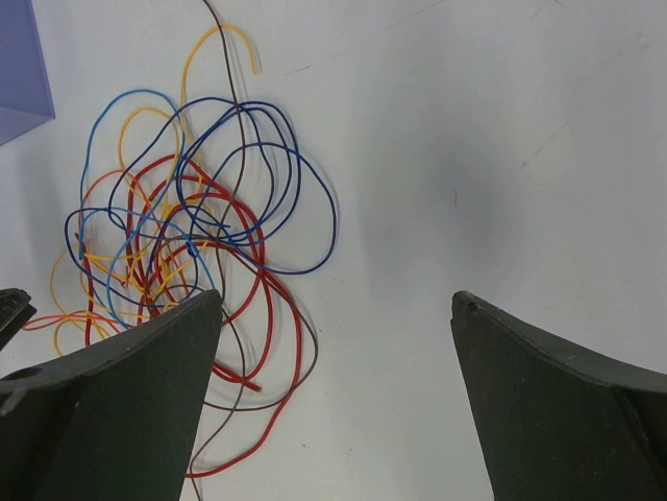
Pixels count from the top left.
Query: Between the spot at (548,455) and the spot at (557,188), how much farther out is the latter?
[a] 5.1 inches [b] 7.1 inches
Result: a
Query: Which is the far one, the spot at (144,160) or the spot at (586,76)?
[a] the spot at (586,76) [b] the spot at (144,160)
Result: b
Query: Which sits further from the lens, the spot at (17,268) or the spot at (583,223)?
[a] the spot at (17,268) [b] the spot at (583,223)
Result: a
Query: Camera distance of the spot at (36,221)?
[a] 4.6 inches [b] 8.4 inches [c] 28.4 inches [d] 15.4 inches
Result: d
